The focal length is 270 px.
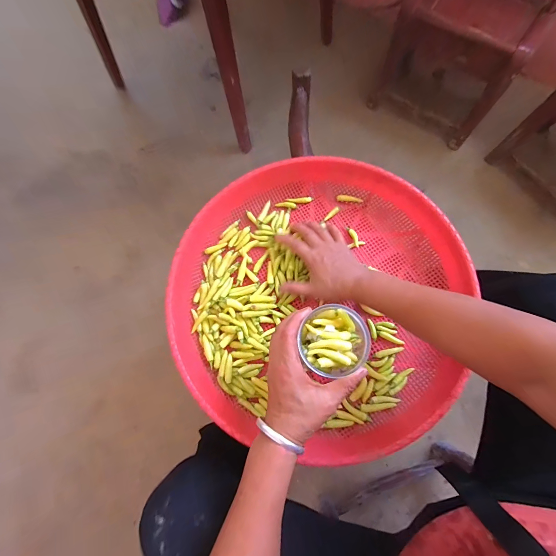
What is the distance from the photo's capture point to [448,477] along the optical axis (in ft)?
1.287

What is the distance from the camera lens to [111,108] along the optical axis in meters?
1.061

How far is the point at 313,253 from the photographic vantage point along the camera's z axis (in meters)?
0.437

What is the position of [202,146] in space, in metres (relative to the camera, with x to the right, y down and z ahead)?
(-0.286, -0.502, 1.042)

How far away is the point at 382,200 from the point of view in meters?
0.492

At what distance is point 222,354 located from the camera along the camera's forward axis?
0.445m

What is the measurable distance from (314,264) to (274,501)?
0.975 feet

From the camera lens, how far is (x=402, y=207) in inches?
18.79

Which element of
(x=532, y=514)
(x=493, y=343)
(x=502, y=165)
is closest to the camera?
(x=493, y=343)

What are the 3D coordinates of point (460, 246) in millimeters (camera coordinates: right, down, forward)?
(281, -49, 420)

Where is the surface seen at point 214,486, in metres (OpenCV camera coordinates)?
(-0.082, 0.269, 0.354)

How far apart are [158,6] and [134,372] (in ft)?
4.787

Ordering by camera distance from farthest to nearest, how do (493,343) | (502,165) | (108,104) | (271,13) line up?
(271,13) → (108,104) → (502,165) → (493,343)

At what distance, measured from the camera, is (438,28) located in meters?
0.728

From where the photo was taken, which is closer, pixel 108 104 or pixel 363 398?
pixel 363 398

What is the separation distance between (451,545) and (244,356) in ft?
1.105

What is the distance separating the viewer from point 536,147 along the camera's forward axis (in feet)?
2.976

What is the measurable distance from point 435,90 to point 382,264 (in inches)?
38.11

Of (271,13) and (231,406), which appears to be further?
(271,13)

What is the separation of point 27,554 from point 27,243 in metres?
0.877

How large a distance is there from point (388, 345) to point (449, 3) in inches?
38.89

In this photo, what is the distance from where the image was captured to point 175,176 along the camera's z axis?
3.313 feet

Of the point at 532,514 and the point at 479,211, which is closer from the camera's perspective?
the point at 532,514
